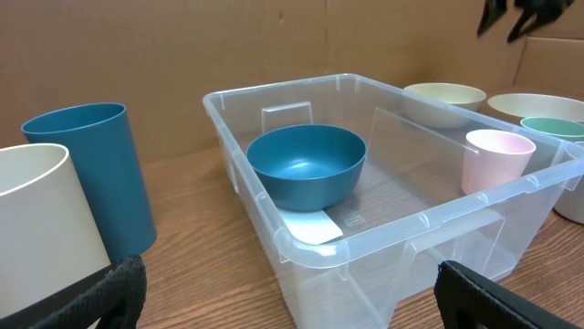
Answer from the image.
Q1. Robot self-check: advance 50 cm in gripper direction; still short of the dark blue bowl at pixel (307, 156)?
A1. Nope

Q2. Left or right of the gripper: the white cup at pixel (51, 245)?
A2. Left

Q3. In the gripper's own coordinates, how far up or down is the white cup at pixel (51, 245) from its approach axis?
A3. Down 6.8 cm

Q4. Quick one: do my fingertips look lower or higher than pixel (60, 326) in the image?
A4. Higher

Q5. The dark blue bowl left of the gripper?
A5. Nope

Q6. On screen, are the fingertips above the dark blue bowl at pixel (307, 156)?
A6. Nope

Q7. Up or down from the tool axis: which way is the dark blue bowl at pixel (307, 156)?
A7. Down

